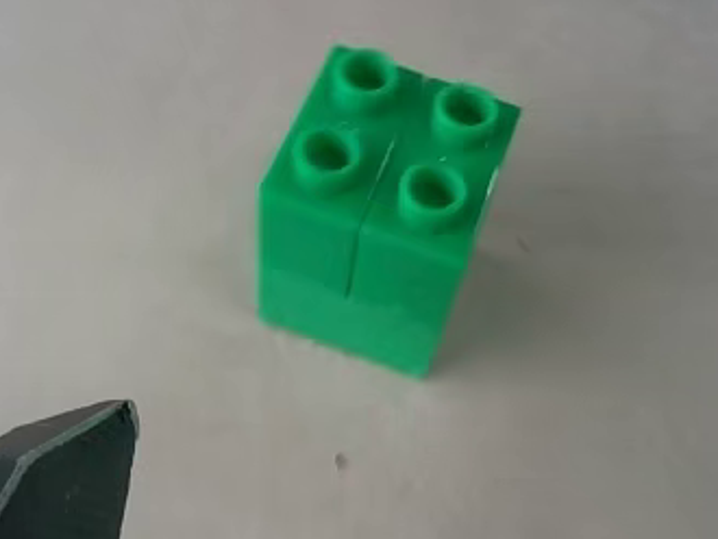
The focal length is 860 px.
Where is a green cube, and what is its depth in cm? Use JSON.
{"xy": [375, 190], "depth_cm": 12.3}
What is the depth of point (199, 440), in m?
0.14
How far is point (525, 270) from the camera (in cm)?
15.6
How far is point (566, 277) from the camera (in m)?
0.15
